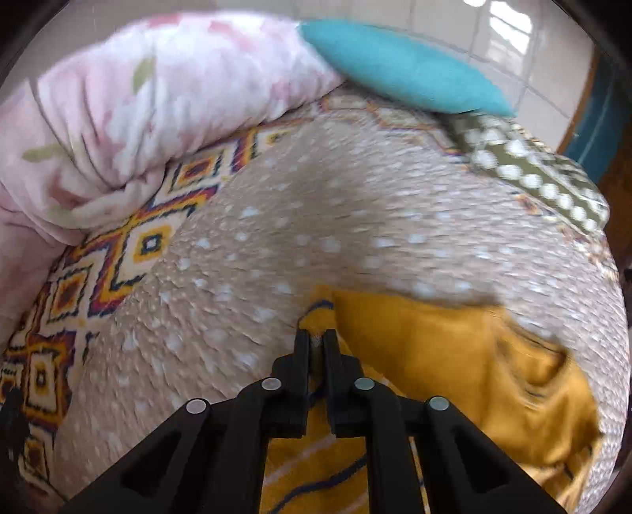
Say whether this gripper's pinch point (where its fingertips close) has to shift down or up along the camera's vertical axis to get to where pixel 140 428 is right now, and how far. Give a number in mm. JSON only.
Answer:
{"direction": "down", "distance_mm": 39}

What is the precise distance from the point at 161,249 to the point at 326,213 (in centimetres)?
11.2

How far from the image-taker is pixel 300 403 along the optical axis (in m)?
0.07

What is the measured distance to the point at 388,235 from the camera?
148 mm

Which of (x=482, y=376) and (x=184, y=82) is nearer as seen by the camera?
(x=482, y=376)

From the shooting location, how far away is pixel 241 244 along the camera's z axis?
0.14m

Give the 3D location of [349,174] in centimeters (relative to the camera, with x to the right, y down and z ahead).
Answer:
(3.0, -7.8, 18.4)

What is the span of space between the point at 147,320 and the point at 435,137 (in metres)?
0.35

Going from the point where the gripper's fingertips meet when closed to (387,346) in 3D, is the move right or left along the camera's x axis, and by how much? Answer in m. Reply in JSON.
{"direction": "right", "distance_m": 0.034}

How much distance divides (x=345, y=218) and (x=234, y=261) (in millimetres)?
75

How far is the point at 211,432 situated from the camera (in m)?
0.06

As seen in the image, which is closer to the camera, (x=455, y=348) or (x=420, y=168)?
(x=455, y=348)

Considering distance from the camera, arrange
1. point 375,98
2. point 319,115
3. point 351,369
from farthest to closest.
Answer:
point 375,98 → point 319,115 → point 351,369

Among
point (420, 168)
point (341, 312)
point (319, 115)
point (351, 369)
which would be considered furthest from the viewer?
point (319, 115)

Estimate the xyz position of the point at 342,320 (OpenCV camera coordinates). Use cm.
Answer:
(1.5, 2.4, 11.8)

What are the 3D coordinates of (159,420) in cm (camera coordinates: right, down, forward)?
(-7.1, 6.9, 8.0)

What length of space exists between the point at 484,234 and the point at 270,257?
0.16m

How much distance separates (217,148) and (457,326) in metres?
0.25

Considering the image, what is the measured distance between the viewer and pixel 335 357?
0.09 meters

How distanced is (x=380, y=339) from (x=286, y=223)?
89 mm

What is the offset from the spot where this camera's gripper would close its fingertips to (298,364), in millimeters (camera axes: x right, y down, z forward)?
(-7, -1, -41)

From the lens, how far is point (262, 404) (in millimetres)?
65

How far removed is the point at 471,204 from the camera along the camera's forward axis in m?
0.18

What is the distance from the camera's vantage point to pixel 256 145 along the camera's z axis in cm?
21.3

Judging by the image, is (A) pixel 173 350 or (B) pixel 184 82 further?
(B) pixel 184 82

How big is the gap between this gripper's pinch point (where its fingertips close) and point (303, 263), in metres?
0.04

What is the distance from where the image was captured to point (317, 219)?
0.15 meters
